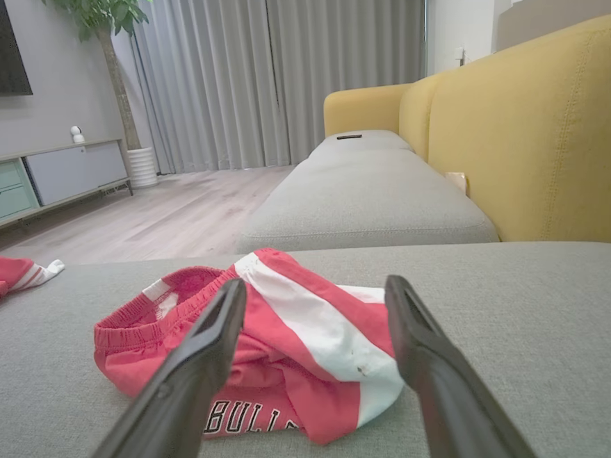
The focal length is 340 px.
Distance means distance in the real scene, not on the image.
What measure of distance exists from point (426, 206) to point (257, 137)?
345.7cm

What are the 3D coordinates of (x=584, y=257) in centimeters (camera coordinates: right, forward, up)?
(34.8, 41.2, -3.5)

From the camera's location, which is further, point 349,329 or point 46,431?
point 46,431

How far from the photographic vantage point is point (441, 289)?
355 millimetres

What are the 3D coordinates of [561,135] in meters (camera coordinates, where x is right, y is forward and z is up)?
(0.410, 0.547, 0.150)

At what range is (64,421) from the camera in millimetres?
242

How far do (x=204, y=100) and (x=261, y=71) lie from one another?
0.727 metres

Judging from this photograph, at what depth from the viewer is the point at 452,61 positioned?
2.388 m

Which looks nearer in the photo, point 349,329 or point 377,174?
point 349,329

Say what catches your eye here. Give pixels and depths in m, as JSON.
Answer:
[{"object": "shorts", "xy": [317, 330], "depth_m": 0.217}]

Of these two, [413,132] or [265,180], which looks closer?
[413,132]

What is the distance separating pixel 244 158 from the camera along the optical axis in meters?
4.061

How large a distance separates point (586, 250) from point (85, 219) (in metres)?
2.810

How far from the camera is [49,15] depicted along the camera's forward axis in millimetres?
2799

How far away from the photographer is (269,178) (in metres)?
3.275

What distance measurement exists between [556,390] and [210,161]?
421.2cm

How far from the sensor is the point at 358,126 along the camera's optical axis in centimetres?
290.2

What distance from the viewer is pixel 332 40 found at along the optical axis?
355.0cm
